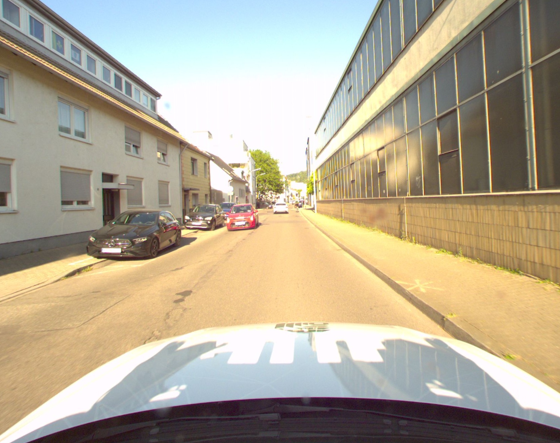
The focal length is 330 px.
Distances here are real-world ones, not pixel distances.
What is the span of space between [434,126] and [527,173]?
3.44 metres

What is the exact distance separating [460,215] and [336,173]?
52.1ft

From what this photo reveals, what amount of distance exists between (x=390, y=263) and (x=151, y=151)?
57.0 feet

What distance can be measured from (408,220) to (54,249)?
457 inches

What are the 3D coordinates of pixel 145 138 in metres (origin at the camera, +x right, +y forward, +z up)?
(-7.80, 19.36, 4.83)

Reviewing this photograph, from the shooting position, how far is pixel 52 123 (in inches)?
476

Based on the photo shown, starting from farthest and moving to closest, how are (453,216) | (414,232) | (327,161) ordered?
(327,161)
(414,232)
(453,216)

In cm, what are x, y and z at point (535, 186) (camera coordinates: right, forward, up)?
(398, 485, 53)

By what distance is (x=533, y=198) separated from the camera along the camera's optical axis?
4784mm

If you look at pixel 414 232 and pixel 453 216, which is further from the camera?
pixel 414 232

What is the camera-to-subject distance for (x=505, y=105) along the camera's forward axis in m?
5.34

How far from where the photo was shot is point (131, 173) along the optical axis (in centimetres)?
1763

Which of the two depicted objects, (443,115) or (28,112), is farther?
(28,112)

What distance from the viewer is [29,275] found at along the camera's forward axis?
7.84 metres

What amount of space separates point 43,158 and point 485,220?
1350 cm

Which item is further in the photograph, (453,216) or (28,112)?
(28,112)

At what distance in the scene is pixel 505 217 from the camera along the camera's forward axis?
545 cm

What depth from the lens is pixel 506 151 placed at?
5.41 meters

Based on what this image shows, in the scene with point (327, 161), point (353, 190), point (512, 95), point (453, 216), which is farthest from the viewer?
point (327, 161)

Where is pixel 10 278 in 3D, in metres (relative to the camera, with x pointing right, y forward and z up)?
(-5.88, 7.66, -1.21)

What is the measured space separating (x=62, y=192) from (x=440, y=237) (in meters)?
13.1

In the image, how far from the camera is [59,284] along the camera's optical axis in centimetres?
701

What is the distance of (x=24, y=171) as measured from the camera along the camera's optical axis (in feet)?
35.7
